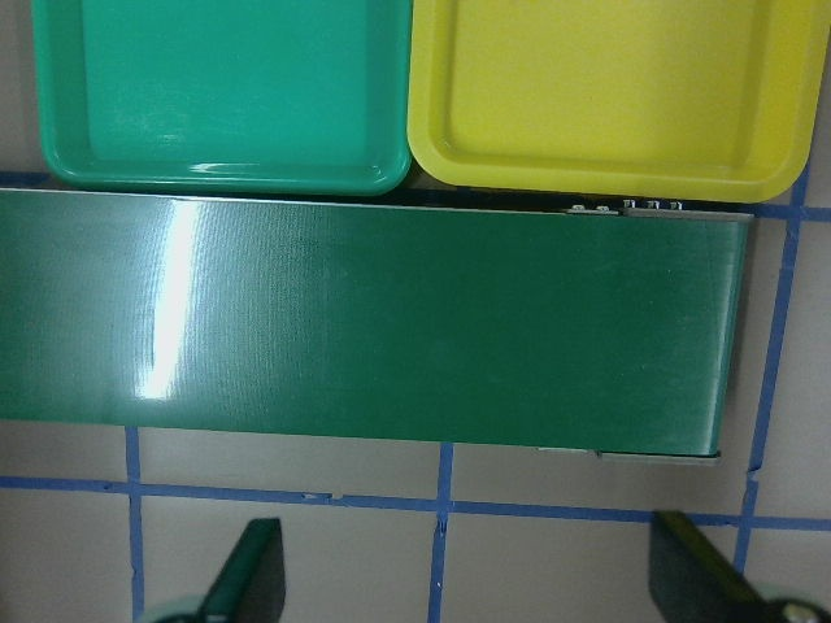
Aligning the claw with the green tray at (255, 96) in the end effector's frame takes 12.7 cm left and 17.8 cm up.
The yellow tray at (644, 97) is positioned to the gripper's right.
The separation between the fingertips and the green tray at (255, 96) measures 35.8 cm.
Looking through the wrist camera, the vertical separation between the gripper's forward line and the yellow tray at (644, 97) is 17.6 cm up.
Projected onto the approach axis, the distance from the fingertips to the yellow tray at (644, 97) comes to 27.8 cm.
